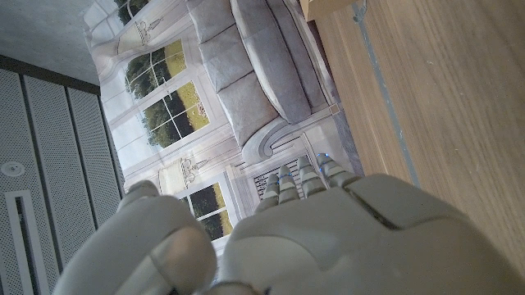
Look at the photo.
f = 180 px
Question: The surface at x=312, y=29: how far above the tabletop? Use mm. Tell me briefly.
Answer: Its height is 17 millimetres.

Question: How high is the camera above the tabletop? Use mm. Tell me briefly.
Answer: The camera is at 142 millimetres.

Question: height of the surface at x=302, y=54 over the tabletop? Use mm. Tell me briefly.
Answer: It's 67 millimetres up.

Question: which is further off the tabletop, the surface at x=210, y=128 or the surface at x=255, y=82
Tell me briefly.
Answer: It's the surface at x=210, y=128.

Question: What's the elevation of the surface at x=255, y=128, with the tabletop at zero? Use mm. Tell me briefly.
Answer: Its height is 275 millimetres.

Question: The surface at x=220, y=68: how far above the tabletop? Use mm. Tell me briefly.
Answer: It's 328 millimetres up.

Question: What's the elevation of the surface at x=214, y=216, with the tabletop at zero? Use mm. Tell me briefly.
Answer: Its height is 490 millimetres.

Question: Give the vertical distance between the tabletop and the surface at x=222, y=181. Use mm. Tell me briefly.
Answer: It's 433 millimetres up.

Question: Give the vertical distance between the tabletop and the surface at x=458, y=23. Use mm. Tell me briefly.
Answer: It's 0 millimetres up.

